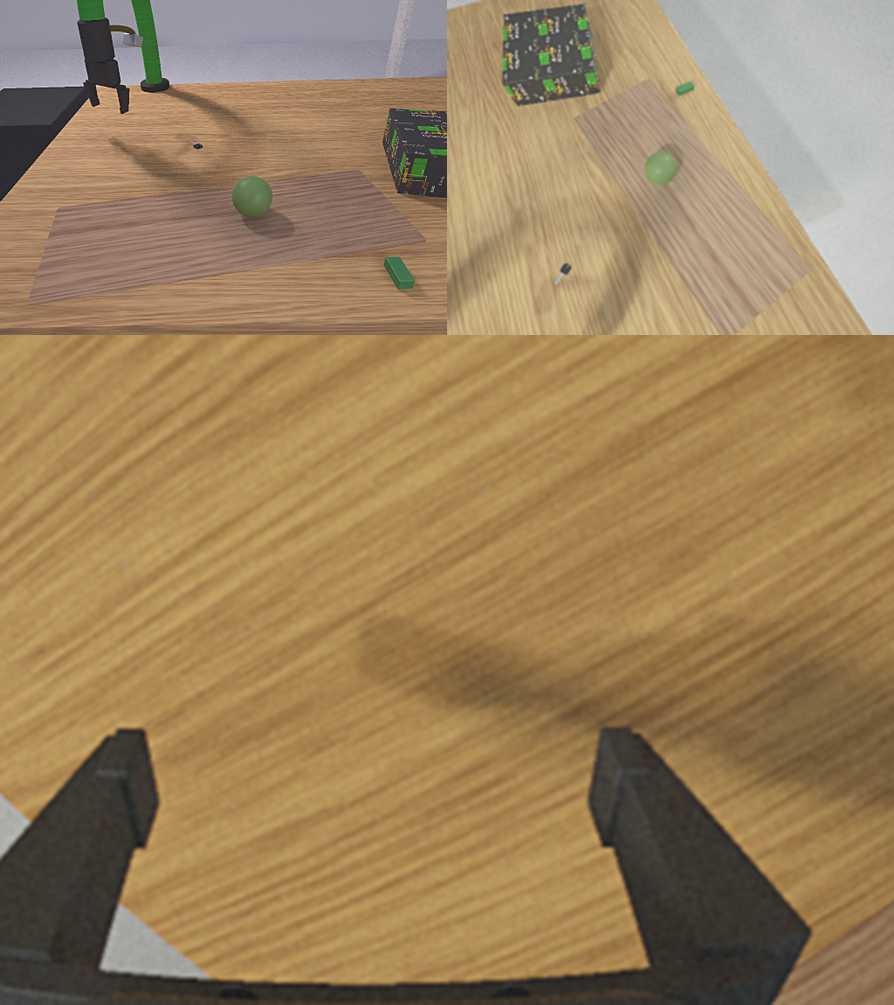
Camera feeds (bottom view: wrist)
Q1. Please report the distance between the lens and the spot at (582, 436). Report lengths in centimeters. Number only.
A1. 19.0

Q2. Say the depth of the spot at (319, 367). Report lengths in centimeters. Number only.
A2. 17.4

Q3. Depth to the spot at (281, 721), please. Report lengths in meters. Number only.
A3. 0.227

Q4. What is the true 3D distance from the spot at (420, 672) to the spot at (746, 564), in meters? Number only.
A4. 0.098

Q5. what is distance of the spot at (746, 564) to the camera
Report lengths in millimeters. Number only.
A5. 214

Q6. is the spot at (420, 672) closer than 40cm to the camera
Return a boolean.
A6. true

